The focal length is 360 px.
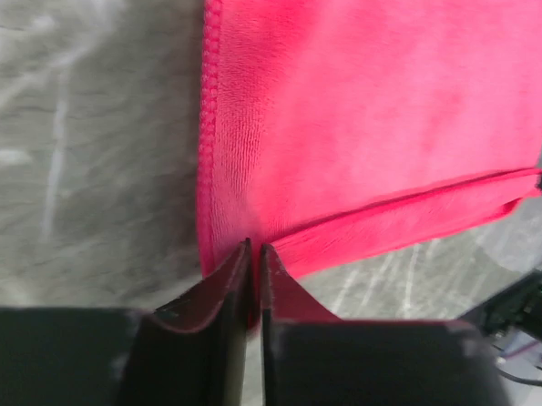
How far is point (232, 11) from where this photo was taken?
0.122 meters

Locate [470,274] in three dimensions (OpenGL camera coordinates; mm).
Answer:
(191, -68, -338)

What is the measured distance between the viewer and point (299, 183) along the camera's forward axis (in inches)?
6.49

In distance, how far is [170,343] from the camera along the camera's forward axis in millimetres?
40

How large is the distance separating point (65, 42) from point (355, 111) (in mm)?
119

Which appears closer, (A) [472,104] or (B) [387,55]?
(B) [387,55]

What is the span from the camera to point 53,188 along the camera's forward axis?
0.116 m

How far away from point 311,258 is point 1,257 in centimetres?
12.9

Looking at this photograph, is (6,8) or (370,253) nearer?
(6,8)

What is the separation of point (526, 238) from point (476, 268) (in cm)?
9.4

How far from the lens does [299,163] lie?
16.1 cm

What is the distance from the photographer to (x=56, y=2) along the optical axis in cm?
9.9

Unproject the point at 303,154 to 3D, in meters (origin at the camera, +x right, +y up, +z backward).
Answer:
(0.015, 0.022, -0.160)

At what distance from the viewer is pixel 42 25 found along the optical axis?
3.91 inches

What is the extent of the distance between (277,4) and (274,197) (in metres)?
0.076

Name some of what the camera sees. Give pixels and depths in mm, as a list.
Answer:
- towel (373,106): 173 mm

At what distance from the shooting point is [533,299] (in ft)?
1.437

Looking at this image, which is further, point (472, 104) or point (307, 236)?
point (472, 104)
